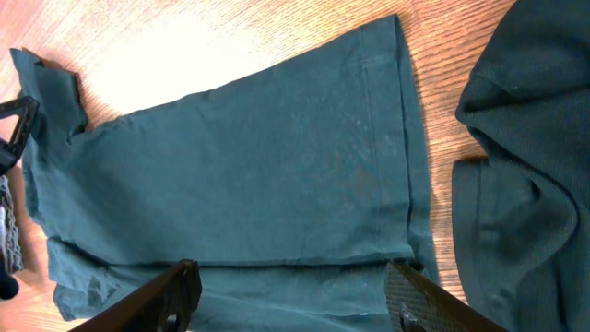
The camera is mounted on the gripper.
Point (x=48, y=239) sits 46.3 cm from the camera.
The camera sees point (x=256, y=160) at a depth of 25.8 cm.
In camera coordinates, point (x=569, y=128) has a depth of 14.0 cm.
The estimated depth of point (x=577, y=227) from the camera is 15.8 cm.
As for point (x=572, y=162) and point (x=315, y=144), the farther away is point (x=315, y=144).
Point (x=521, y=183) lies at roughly 16.7 cm from the camera.
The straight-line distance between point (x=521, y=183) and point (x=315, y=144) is 13.1 cm.
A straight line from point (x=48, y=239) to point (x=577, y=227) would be 62.0 cm long.
